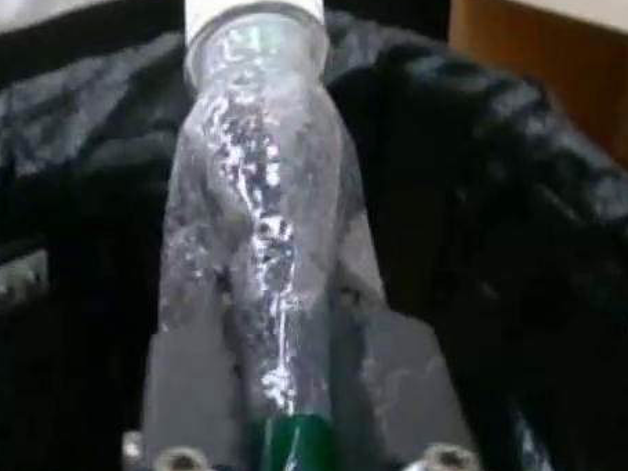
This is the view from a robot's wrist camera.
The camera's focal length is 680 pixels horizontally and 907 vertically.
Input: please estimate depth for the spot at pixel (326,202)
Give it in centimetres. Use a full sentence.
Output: The z-distance from the camera to the spot at pixel (326,202) is 14.4 centimetres.
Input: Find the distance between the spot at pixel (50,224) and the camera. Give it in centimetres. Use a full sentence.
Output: Looking through the camera, the spot at pixel (50,224) is about 24.1 centimetres away.
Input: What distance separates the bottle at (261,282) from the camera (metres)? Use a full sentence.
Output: The depth of the bottle at (261,282) is 0.130 metres.
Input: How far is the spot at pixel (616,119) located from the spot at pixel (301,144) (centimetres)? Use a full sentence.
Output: The distance of the spot at pixel (616,119) from the spot at pixel (301,144) is about 92.5 centimetres.
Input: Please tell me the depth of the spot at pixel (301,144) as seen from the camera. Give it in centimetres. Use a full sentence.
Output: The z-distance from the camera to the spot at pixel (301,144) is 14.8 centimetres.
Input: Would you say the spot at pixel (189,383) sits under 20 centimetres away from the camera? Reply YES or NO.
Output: YES
